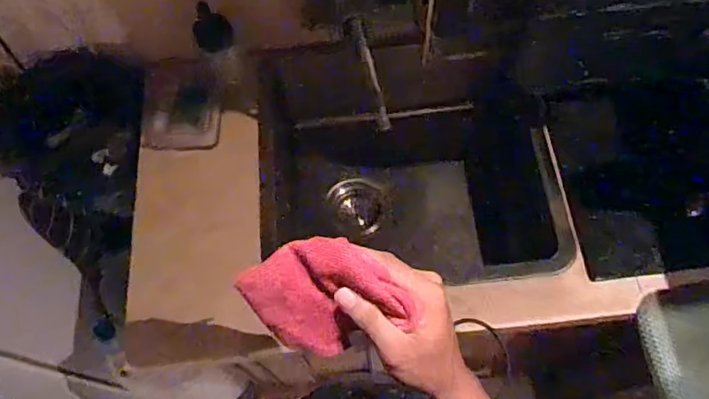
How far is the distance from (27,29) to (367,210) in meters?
0.62

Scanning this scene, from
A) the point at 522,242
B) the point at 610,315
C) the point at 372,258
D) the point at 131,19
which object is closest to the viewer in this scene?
the point at 372,258

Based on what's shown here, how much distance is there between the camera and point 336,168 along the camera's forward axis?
106.0 cm

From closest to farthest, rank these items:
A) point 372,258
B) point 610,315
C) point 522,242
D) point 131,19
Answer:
point 372,258, point 610,315, point 131,19, point 522,242

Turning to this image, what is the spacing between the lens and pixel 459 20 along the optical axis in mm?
933

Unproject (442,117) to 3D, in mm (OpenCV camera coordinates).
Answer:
(157, -145, 1010)

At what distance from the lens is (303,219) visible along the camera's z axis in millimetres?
1070

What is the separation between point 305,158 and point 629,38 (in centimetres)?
56.2

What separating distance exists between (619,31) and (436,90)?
0.31 metres

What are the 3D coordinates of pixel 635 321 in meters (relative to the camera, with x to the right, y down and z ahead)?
(0.370, 0.160, 0.746)

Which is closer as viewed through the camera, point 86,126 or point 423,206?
point 86,126

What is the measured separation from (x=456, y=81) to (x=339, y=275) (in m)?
0.65

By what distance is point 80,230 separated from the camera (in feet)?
3.33

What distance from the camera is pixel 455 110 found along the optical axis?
3.278 feet

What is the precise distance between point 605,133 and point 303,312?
2.075 ft

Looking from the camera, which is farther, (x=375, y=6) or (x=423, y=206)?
(x=423, y=206)

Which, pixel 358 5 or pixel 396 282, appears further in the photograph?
pixel 358 5

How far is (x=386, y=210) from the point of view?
106.6 centimetres

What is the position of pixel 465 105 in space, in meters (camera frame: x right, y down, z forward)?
(0.195, -0.164, 0.992)

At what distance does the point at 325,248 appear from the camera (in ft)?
1.39

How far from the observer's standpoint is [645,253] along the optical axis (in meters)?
0.81

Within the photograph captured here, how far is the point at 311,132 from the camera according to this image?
1041 millimetres

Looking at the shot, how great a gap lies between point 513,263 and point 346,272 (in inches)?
24.76
